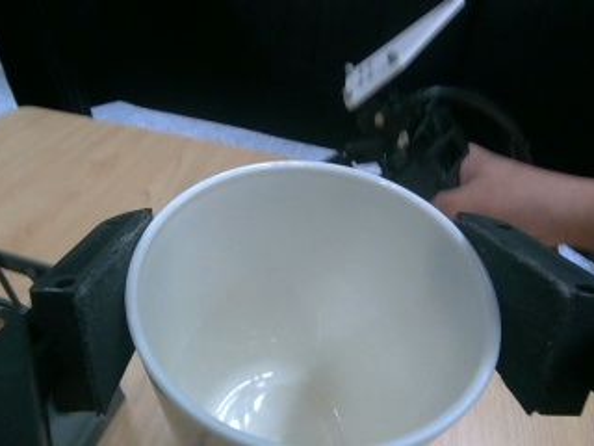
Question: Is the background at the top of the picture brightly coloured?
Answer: No, the background at the top is mostly black.

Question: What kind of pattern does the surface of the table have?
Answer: Light wood grain

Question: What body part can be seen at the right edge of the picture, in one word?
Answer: Hand

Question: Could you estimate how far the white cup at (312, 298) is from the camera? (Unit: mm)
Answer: 134 millimetres.

